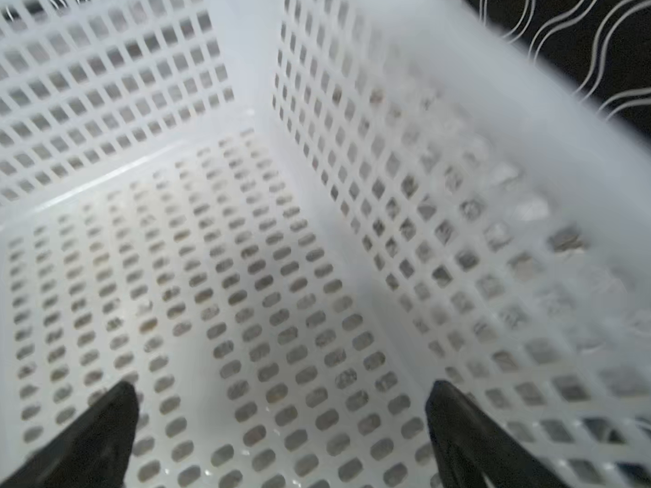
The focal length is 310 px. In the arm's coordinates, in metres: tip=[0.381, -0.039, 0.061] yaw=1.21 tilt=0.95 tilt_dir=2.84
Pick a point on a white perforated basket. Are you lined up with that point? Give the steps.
White perforated basket: pixel (73, 100)
Going straight down, the gripper lands at: (297, 400)
Gap right in the image ≈ -0.144 m
Gap up in the image ≈ 0.161 m
Image right, in the arm's axes = (cos(yaw), sin(yaw)) = (cos(1.21), sin(1.21)) = (0.353, 0.936)
Image up, in the arm's axes = (-sin(yaw), cos(yaw)) = (-0.936, 0.353)
Move = gap right · image right + gap up · image up = -0.144 · (0.353, 0.936) + 0.161 · (-0.936, 0.353) = (-0.202, -0.078) m
New position = tip + move = (0.381, -0.039) + (-0.202, -0.078) = (0.179, -0.117) m
Distance to move = √((-0.202)² + (-0.078)²) = 0.217 m
Lined up (within 0.02 m)? 0.217 ≥ 0.02, so no
